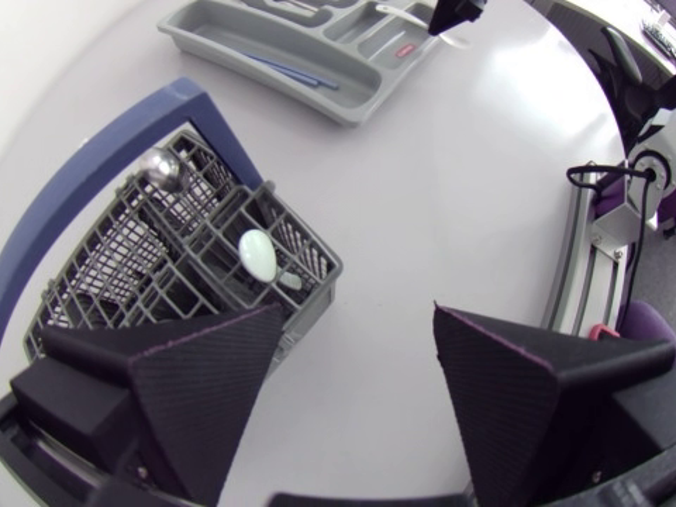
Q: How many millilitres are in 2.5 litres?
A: 2500 millilitres
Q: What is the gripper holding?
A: Nothing
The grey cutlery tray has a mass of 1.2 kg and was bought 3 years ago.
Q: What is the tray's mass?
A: The tray's mass is 1.2 kg.
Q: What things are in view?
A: Cutlery tray, wire-style basket, spoons, blue frame, table, gripper
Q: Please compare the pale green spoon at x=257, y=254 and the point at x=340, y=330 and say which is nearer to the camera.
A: pale green spoon at x=257, y=254
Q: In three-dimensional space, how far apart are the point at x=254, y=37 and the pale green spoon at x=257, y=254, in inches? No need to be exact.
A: 15
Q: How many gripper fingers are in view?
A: There are two gripper fingers in view.
